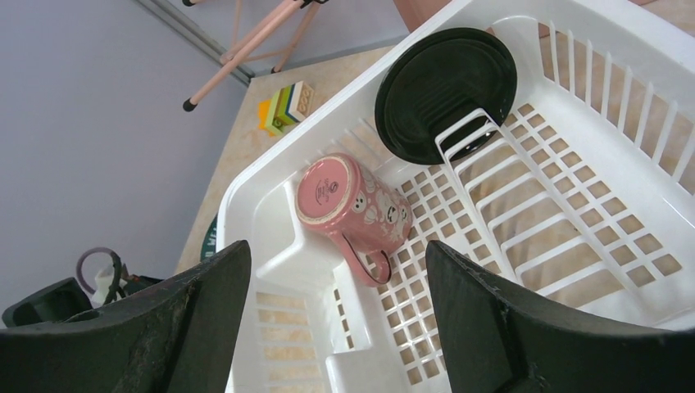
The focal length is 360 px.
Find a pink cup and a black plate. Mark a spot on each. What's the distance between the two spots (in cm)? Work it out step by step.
Pink cup: at (351, 209), depth ≈ 34.0 cm
Black plate: at (450, 78), depth ≈ 35.4 cm
Difference in the image plane ≈ 16.5 cm
Depth difference = 35.4 - 34.0 = 1.4 cm
Straight-line distance = sqrt(difference in the image plane^2 + depth difference^2) = sqrt(16.5^2 + 1.4^2) = 16.6 cm
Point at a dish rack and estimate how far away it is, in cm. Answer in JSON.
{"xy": [563, 206], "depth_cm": 33.3}
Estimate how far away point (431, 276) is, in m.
0.141
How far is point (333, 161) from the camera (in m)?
0.367
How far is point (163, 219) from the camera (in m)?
0.743
